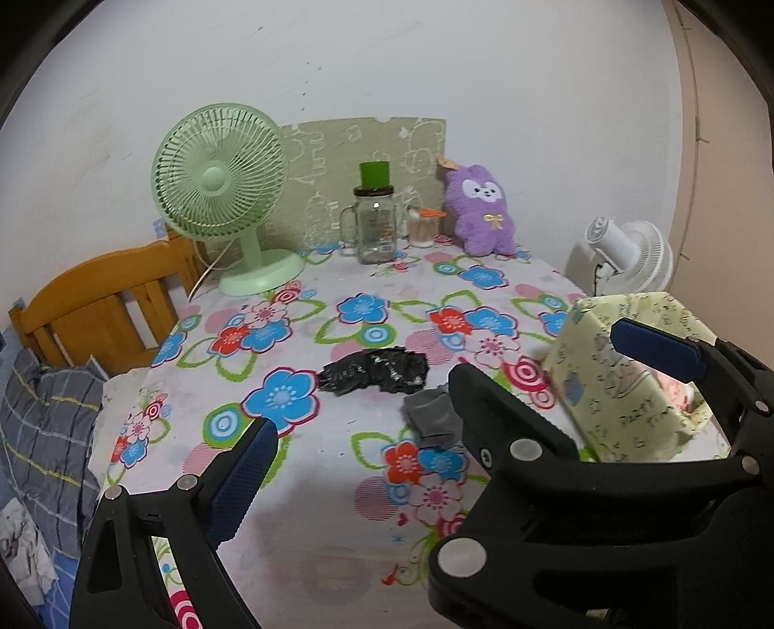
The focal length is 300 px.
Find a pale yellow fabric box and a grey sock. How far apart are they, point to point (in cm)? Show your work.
Pale yellow fabric box: at (624, 411), depth ≈ 17.1 cm
Grey sock: at (428, 418), depth ≈ 22.0 cm
Difference in the image plane ≈ 14.9 cm
Depth difference = 22.0 - 17.1 = 4.9 cm
Straight-line distance = √(difference in the image plane² + depth difference²) = √(14.9² + 4.9²) = 15.7 cm
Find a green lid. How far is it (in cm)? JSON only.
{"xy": [375, 175], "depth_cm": 45.3}
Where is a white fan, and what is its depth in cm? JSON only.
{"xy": [624, 256], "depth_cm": 59.7}
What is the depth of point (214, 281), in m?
0.52
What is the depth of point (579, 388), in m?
0.23
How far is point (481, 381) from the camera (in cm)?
8.5
